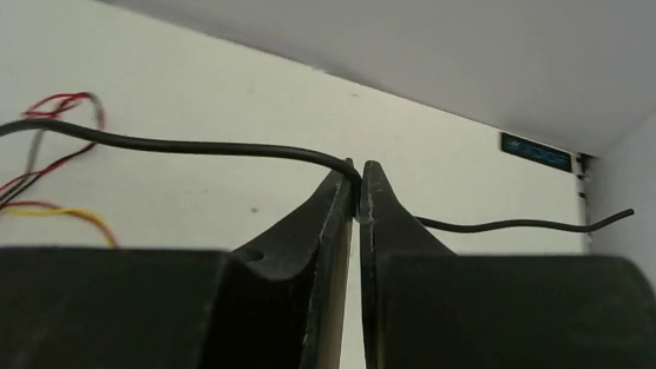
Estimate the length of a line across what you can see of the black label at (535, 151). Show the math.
Actual size: about 10.6 cm
Endpoints: (500, 141), (571, 163)
Size in the image = sqrt((571 - 500)^2 + (163 - 141)^2) = 74 px
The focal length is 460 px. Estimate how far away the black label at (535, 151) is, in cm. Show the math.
Depth = focal length * actual size / size in the image = 460 * 10.6 / 74 = 65.9 cm
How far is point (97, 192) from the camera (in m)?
0.46
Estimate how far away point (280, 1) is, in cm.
56.4
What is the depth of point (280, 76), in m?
0.61
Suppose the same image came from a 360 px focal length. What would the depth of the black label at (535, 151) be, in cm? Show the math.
Depth = focal length * actual size / size in the image = 360 * 10.6 / 74 = 51.6 cm
